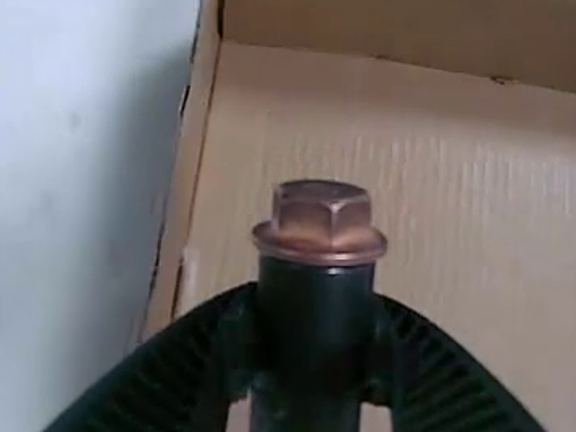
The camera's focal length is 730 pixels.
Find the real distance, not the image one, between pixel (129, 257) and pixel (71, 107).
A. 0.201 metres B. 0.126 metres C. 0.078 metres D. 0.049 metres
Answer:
D
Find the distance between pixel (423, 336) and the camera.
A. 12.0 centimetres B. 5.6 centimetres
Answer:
A
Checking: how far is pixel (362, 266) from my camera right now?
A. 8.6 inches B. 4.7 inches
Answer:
B
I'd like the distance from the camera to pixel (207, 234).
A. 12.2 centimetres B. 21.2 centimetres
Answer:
B
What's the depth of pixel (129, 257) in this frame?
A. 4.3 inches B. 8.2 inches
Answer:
B
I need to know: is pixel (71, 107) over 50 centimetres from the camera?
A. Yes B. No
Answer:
B
